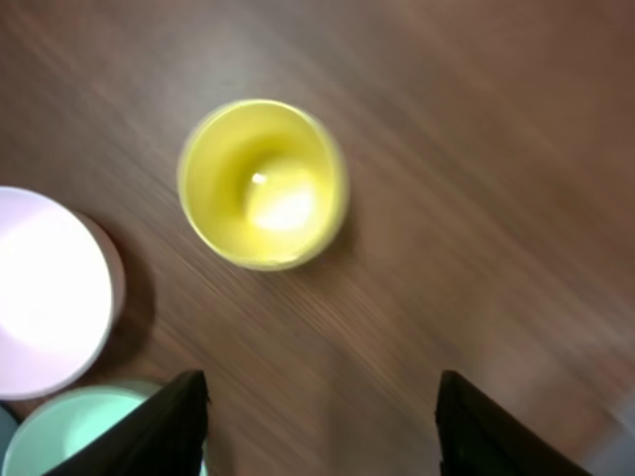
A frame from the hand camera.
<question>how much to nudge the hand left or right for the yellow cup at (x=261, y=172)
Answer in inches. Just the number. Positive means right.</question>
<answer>-1.7</answer>
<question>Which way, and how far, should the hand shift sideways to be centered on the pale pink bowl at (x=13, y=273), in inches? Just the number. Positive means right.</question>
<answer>-8.1</answer>
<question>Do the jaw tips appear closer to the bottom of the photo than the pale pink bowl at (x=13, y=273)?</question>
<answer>yes</answer>
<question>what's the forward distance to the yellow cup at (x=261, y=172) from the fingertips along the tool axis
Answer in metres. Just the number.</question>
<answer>0.209</answer>
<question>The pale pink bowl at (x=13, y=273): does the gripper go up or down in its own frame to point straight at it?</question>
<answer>down</answer>
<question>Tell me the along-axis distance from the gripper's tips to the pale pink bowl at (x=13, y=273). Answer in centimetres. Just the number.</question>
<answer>17.4</answer>
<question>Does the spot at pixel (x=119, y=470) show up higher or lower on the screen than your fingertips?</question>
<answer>lower</answer>
